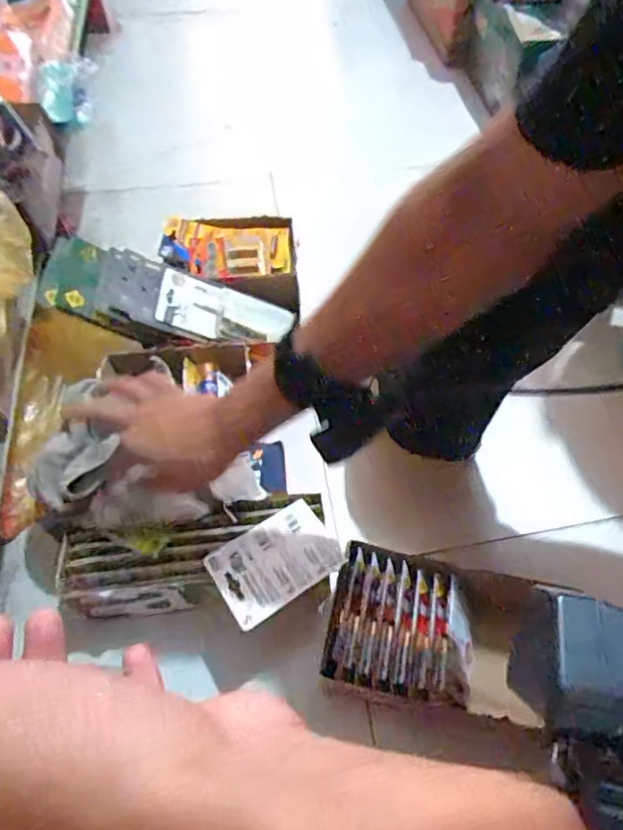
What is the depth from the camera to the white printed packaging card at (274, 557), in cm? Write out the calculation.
Opposite edges: (221, 598), (328, 531)
Physical size parallel to the image plane ≈ 12.5 cm
Size in pixels = √((328 - 221)² + (598 - 531)²) = 126 px
Focal length ≈ 560 px
Depth = focal length × physical size / size in pixels = 560 × 12.5 / 126 = 55.6 cm
